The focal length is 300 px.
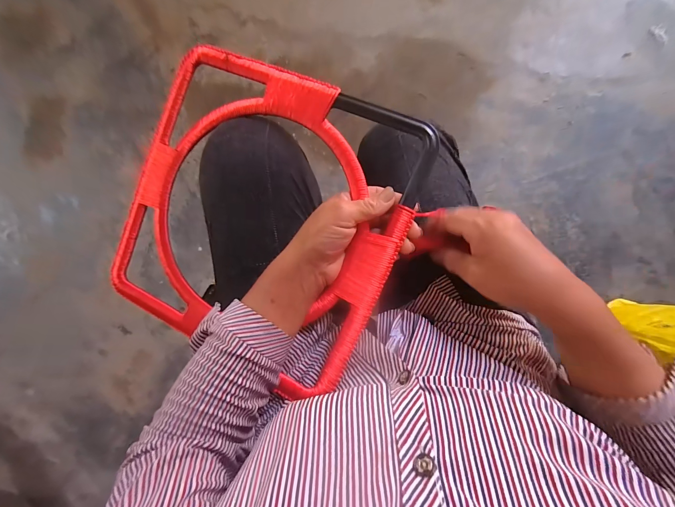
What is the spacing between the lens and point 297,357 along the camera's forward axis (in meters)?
0.341

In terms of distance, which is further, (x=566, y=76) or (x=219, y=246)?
(x=566, y=76)

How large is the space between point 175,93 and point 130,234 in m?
0.188

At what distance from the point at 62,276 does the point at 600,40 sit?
161.8 cm

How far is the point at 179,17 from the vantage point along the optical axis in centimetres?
86.3

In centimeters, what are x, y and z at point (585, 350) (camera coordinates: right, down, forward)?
(22.1, 8.7, 26.5)

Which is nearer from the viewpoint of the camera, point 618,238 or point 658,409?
point 658,409

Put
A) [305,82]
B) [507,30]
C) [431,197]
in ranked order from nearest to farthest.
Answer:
[305,82] → [431,197] → [507,30]

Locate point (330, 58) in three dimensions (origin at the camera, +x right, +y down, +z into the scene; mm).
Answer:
(-20, -516, 785)

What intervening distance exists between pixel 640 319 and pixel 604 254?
0.168 metres

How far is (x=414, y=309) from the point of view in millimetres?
350

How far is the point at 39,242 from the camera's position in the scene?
0.910 metres

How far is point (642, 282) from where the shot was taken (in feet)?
2.129

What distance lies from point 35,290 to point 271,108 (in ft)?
3.613

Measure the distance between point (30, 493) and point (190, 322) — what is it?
1147 mm

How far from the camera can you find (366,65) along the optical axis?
768mm

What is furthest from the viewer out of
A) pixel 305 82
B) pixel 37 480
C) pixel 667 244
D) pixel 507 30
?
pixel 37 480

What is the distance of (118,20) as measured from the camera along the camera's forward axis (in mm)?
864

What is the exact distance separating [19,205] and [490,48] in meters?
1.350

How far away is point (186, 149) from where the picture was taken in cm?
36.3

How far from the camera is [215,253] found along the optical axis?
354 mm

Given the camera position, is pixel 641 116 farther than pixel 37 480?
No

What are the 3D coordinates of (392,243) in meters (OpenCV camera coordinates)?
(0.057, -0.010, 0.309)
